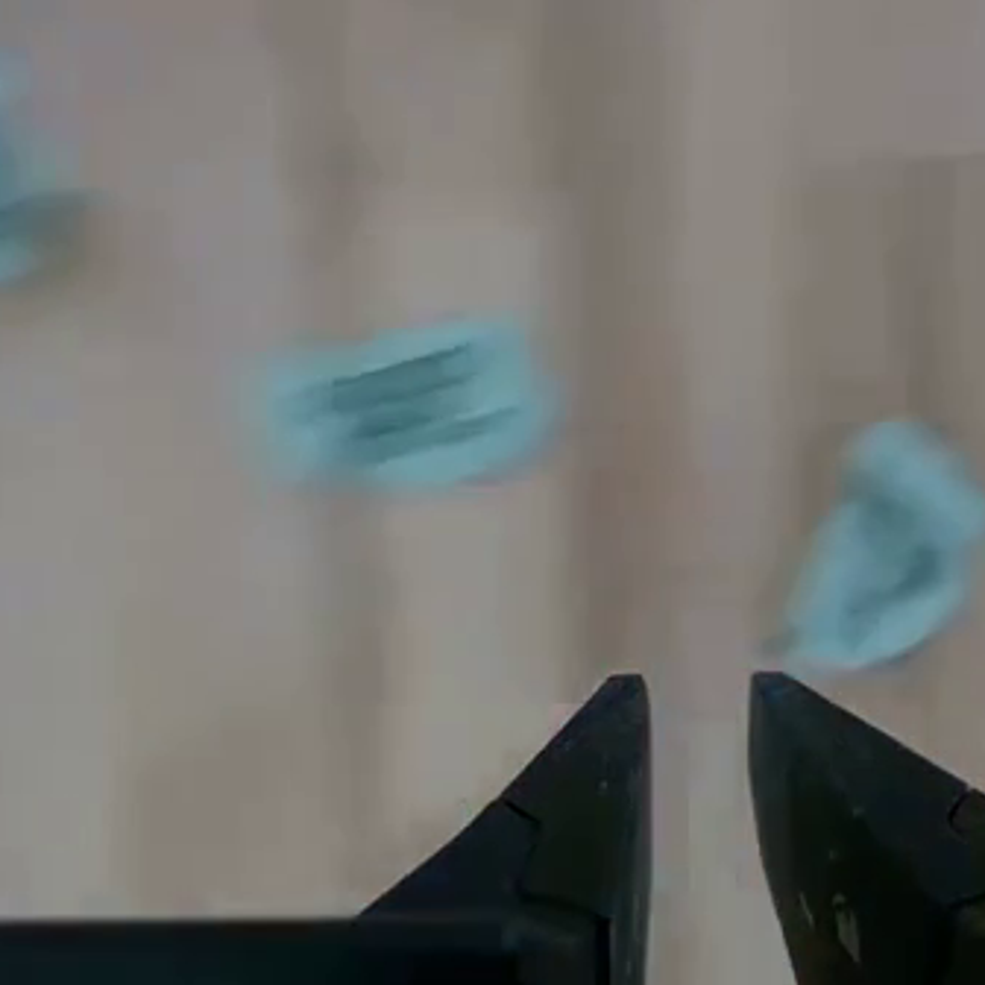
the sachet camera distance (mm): 191
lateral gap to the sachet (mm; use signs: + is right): 47
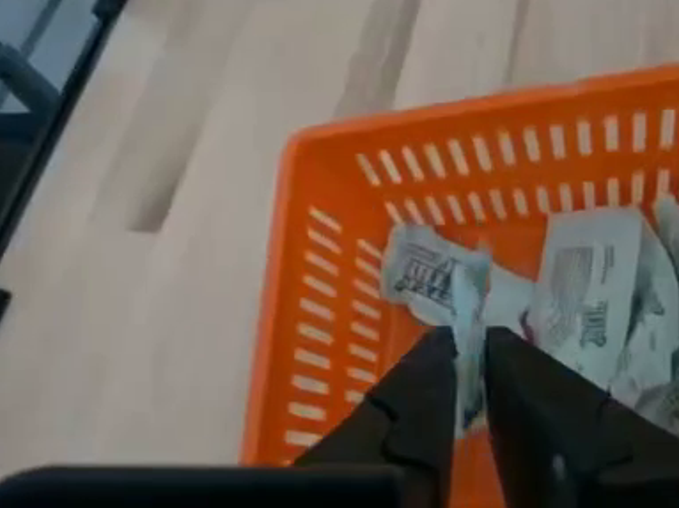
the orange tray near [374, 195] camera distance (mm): 183
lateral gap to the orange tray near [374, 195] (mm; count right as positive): -22
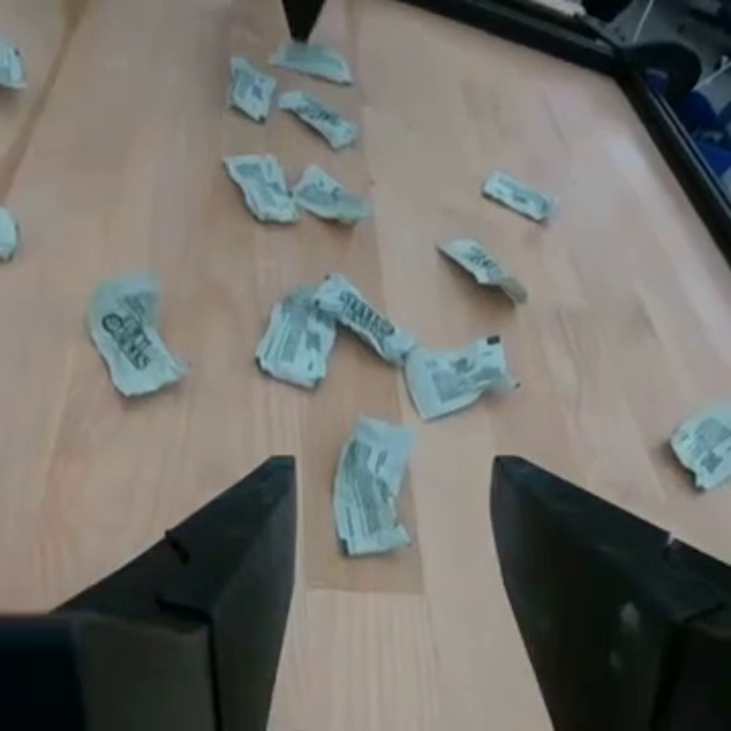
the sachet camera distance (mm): 258
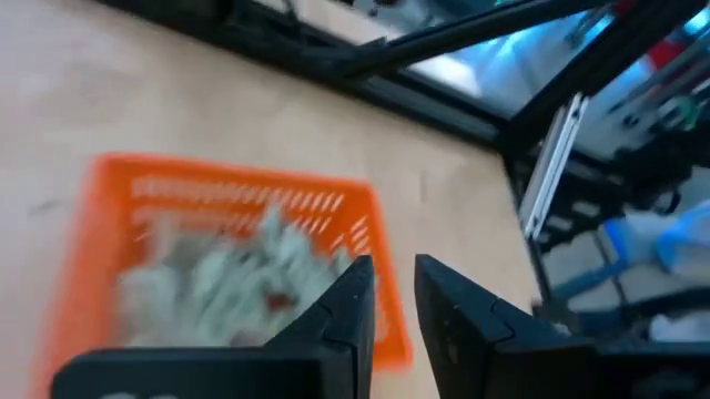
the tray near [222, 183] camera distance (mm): 198
